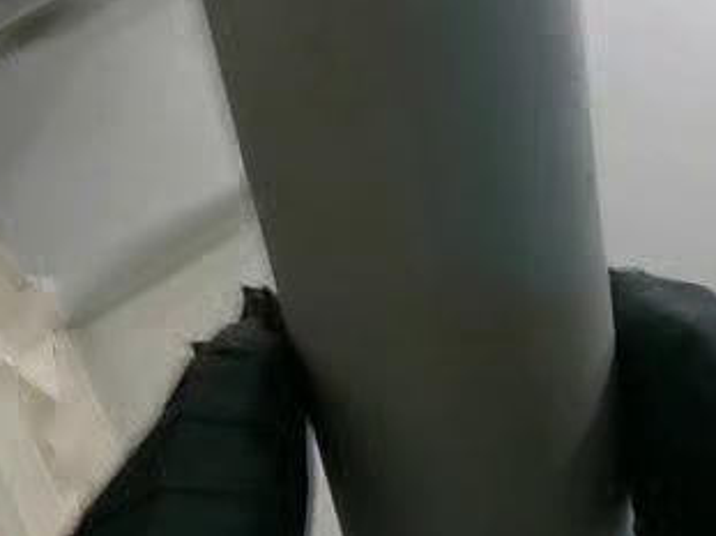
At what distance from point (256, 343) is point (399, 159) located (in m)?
0.025

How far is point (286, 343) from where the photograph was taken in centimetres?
8.6

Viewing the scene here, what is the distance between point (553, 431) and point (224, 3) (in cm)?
4.5

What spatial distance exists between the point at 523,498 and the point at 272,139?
1.50 inches

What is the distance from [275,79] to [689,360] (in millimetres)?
41

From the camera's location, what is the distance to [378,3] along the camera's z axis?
6.6 cm

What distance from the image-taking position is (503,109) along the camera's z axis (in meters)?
0.071

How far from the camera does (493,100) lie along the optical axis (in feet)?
0.230

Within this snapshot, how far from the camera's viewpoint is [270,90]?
0.237 feet

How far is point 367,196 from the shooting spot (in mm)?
72

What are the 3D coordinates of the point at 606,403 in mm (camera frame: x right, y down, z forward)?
(22, 12, 84)

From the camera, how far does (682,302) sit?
0.084 m

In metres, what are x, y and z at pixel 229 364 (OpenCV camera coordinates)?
(-0.011, 0.008, 0.084)

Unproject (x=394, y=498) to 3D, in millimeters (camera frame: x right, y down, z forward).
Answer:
(4, 21, 86)

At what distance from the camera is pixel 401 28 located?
0.219 ft

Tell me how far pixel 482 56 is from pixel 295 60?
0.014 m

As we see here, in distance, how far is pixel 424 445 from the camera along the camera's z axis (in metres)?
0.081
